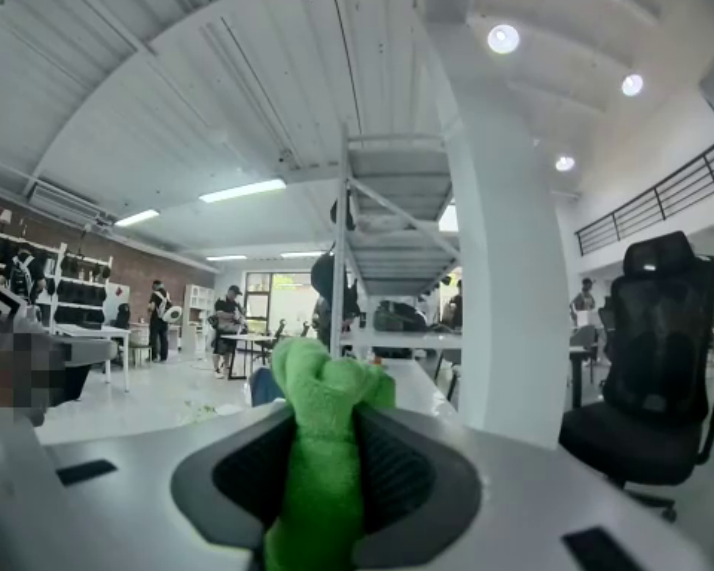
Guess how far the spot at pixel [176, 393] is from the lens. Use cm. 219
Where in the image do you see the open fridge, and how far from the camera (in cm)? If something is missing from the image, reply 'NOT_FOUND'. NOT_FOUND
Could you estimate how far the spot at pixel [509, 237] is from the camera, in cm? 54
